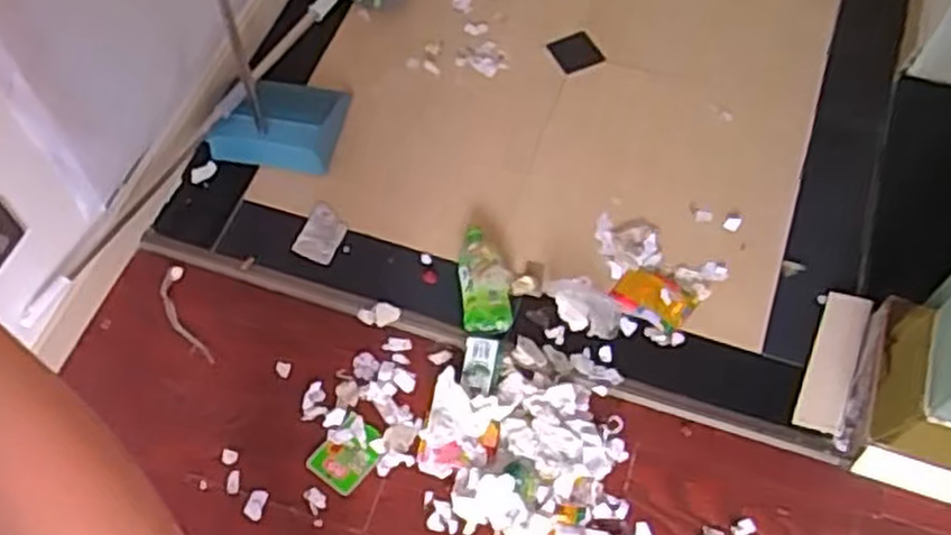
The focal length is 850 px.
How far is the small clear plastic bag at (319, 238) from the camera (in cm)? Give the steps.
Edges: (331, 209), (303, 259)
Actual size ≈ 11.2 cm
Size in pixels = √((331 − 303)² + (259 − 209)²) = 57 px
Depth = focal length × actual size / size in pixels = 850 × 11.2 / 57 = 167.0 cm
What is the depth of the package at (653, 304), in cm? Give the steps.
Edges: (623, 274), (685, 320)
Actual size ≈ 14.2 cm
Size in pixels = √((685 − 623)² + (320 − 274)²) = 77 px
Depth = focal length × actual size / size in pixels = 850 × 14.2 / 77 = 156.8 cm
